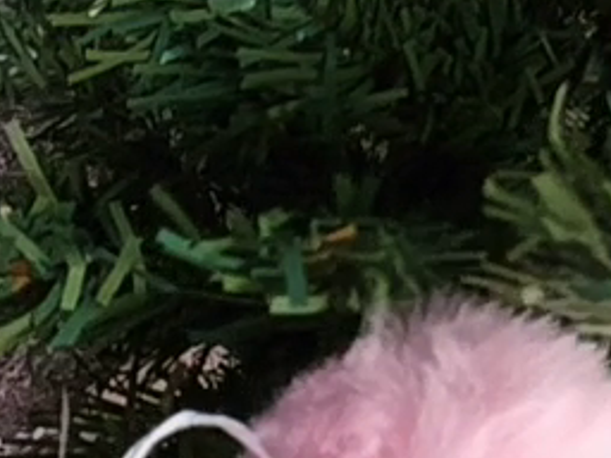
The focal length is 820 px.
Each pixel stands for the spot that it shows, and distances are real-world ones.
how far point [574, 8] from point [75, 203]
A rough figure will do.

4 in

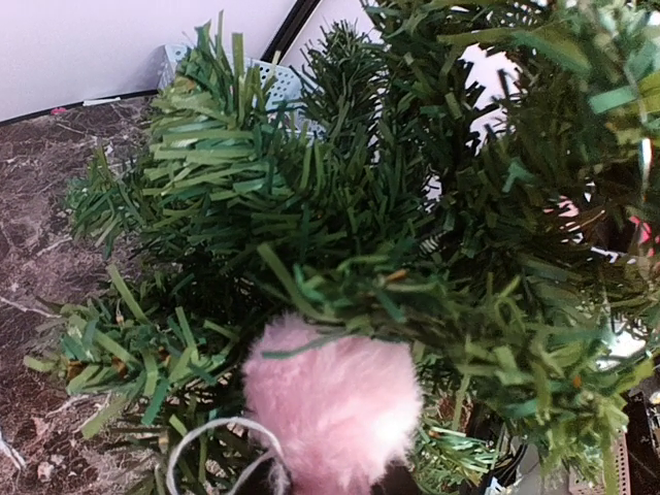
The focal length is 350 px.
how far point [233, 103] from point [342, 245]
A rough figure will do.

2 in

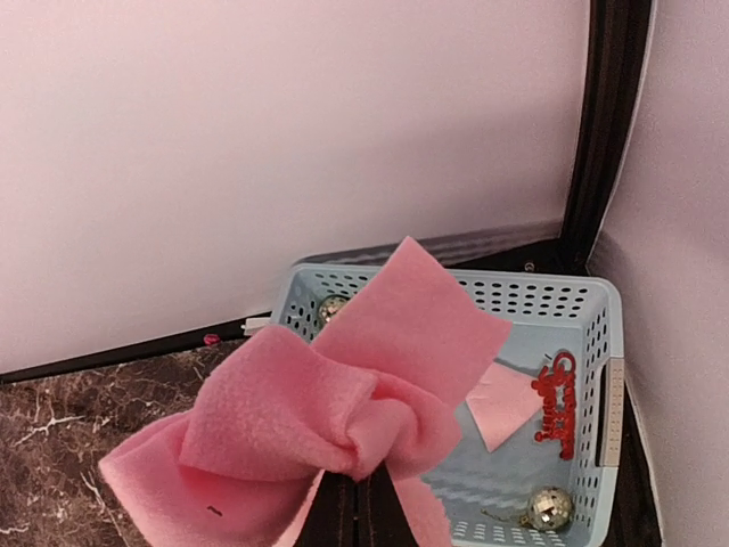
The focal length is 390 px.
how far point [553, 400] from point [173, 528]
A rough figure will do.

13 in

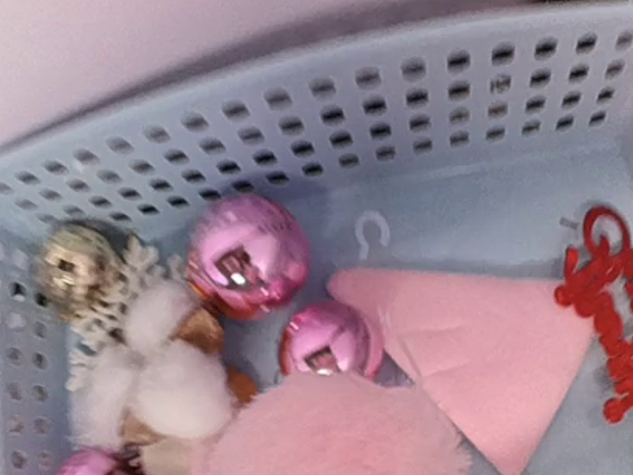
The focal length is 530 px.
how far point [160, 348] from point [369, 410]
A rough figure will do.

4 in

